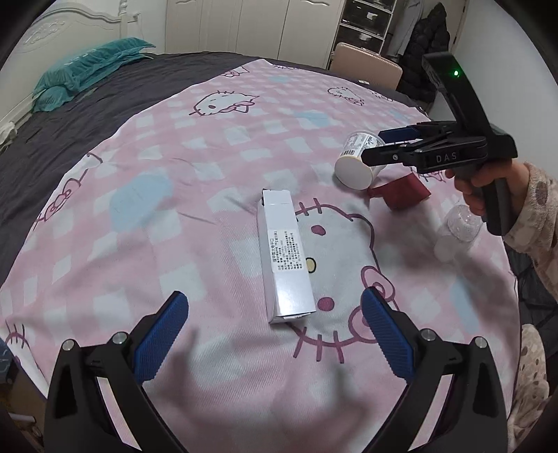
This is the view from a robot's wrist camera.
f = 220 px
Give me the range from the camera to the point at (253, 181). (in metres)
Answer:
The distance between the lens and the point at (253, 181) is 0.237 m.
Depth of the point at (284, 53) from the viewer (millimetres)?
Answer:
Looking through the camera, the point at (284, 53) is about 1297 mm away.
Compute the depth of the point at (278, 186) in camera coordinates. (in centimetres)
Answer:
The camera is separated from the point at (278, 186) by 23.6 cm.
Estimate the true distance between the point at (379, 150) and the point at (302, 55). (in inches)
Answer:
The segment joining the point at (379, 150) and the point at (302, 55) has a length of 69.2 in.
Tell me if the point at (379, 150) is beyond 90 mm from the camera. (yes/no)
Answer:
Yes.
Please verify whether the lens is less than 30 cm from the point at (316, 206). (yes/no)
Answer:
Yes.
